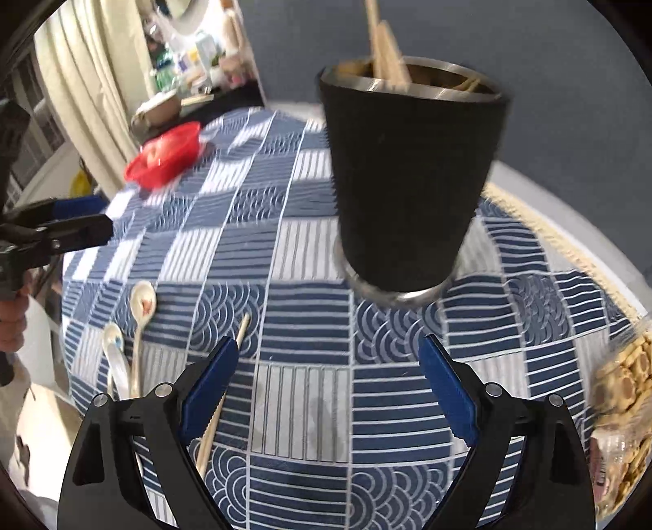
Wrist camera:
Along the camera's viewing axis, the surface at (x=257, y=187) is 315 mm out.
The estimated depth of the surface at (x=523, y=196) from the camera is 251 mm.
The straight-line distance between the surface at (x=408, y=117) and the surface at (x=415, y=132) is 7 mm.
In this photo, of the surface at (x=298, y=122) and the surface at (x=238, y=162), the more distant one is the surface at (x=298, y=122).
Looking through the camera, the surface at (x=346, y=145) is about 113 mm away.
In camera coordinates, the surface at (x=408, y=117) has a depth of 81 mm.
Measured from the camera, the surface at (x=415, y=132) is 86 mm away.
